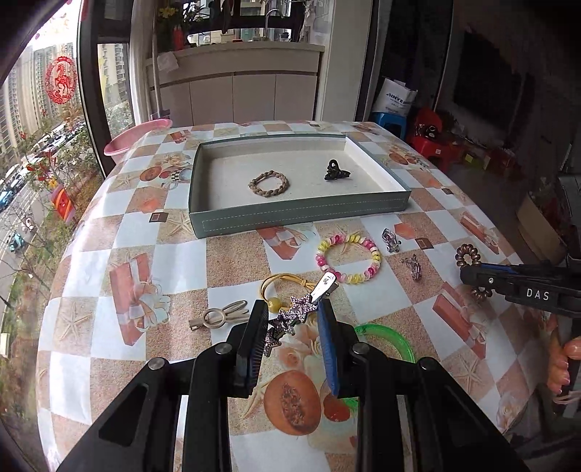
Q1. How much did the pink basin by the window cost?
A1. I can't tell the basin's price from a photo.

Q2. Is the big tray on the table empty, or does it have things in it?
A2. It isn't empty, as it holds a brown bracelet and a small black item, though most of it is bare.

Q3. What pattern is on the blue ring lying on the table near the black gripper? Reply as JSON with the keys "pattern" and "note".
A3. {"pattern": null, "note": "The ring on the table near the gripper is bright green, not blue, and no clear pattern shows on it."}

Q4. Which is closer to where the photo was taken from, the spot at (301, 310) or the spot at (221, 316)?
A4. the spot at (301, 310)

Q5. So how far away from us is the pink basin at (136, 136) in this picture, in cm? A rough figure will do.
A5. 91 centimeters

